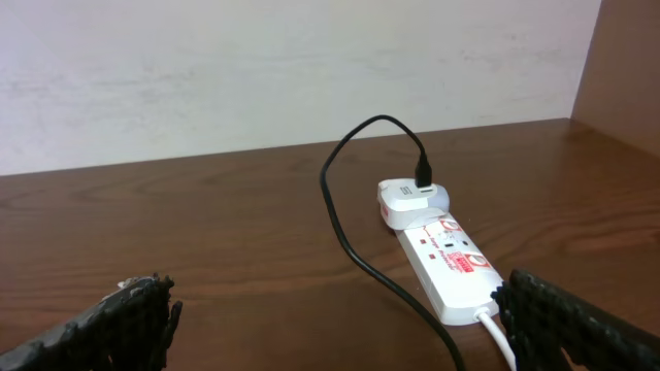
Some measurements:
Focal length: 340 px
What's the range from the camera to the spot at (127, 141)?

58.7 cm

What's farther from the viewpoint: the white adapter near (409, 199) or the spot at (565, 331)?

the white adapter near (409, 199)

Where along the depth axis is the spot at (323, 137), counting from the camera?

63.5 cm

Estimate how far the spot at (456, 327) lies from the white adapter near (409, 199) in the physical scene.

12.8 cm

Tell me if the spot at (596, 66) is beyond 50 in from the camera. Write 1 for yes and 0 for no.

0

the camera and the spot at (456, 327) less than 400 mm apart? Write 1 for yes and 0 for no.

1

